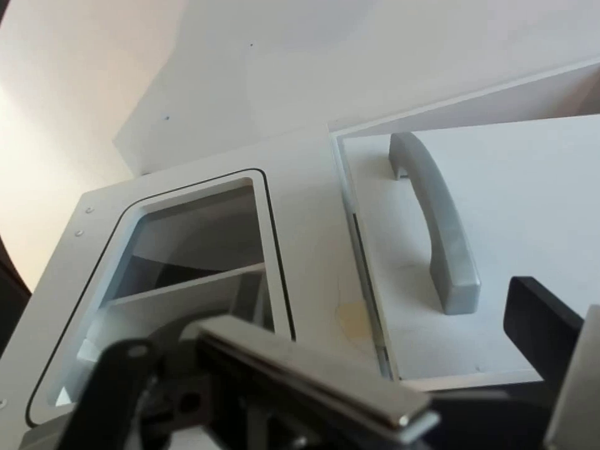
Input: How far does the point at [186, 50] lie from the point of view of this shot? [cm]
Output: about 43.2 cm
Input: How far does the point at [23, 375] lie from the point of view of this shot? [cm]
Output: about 30.3 cm
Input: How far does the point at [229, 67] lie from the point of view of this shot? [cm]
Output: about 44.4 cm
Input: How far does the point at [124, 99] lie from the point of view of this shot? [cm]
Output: about 46.1 cm
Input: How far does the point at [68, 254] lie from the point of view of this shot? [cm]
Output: about 39.7 cm
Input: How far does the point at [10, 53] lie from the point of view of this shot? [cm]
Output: about 42.5 cm
